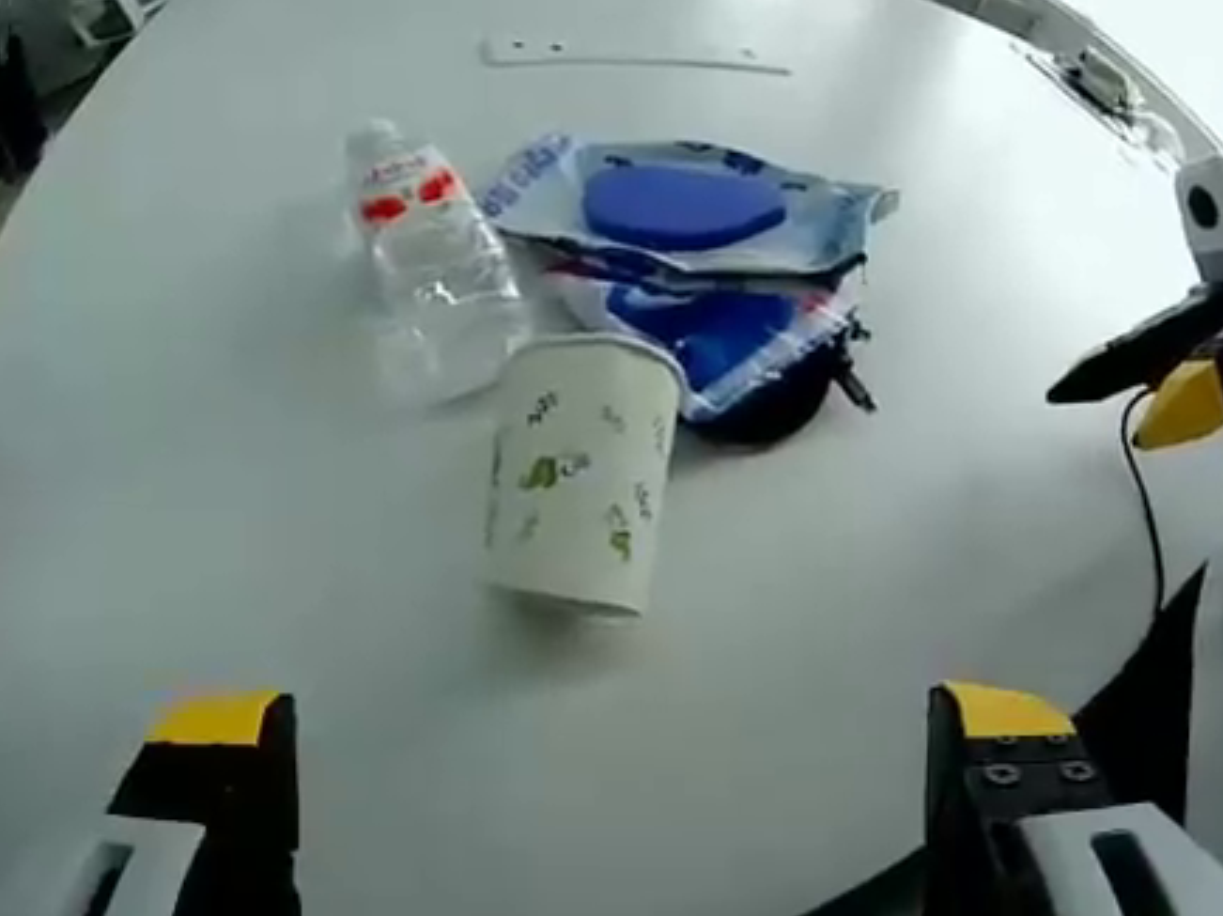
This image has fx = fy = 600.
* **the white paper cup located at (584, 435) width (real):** 0.056 m
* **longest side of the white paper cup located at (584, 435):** 0.083 m
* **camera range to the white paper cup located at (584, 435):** 0.179 m
